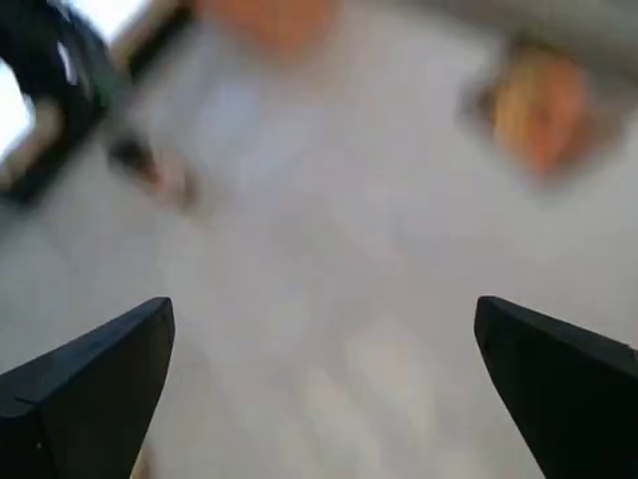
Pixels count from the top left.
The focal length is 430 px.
1. the depth at the surface at (562, 304)? Roughly is fine. Tell me briefly.
The surface at (562, 304) sits about 343 mm away.
2. Work out how far the surface at (503, 254) is from the camera's viewpoint. Roughly is fine. Tell me briefly.
Looks like 371 mm.
3. At what distance from the camera does the surface at (234, 273) appear? Roughly is fine. Tell me briefly.
About 457 mm from the camera.
4. Need the closer of the surface at (291, 325) and the surface at (318, 55) to the camera. Tell me briefly.
The surface at (291, 325) is nearer the lens.
